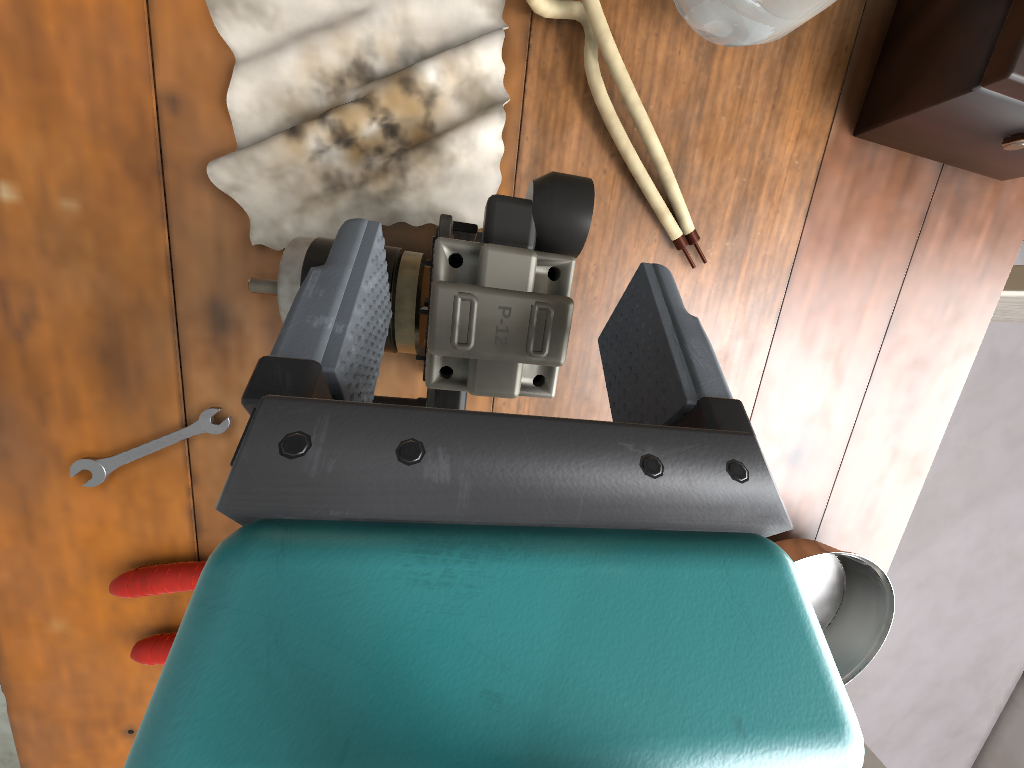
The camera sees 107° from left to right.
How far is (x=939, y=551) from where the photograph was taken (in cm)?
142.7

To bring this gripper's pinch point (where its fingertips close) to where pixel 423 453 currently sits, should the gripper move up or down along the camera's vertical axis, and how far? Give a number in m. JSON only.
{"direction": "down", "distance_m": 0.043}

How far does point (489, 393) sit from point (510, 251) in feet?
0.174

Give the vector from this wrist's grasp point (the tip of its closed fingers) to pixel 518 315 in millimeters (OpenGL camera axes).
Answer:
(4, -7, -11)

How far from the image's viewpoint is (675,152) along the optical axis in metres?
0.235

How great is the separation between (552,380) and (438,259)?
0.065 meters

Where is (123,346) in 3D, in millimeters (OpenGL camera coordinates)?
(-226, 22, -220)

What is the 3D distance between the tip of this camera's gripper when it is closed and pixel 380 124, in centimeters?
14.7

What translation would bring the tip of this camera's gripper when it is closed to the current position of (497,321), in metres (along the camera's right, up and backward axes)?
(-0.004, -0.009, -0.011)

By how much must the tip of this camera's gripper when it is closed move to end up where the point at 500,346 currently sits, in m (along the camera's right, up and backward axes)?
(-0.003, -0.018, -0.013)

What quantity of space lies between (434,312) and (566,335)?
0.162 ft

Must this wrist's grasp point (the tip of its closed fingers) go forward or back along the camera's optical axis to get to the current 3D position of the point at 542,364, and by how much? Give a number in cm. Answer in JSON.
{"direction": "forward", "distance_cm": 1.8}

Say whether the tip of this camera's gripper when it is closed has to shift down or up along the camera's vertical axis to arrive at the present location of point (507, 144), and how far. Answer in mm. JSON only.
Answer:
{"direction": "up", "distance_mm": 108}

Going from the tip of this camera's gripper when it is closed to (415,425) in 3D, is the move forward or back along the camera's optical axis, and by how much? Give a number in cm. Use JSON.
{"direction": "back", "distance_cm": 6.2}

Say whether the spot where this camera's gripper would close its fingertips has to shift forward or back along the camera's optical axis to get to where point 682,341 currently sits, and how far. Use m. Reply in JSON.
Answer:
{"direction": "back", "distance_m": 0.028}

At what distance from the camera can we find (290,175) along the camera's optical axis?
0.207 meters

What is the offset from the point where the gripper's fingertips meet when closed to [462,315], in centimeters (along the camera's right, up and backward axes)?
(-1.6, -0.7, -0.8)

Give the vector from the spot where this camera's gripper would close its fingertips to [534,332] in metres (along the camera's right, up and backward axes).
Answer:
(0.010, -0.013, -0.012)

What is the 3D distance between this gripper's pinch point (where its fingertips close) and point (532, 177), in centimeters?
13.7

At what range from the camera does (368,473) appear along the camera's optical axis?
0.060 meters
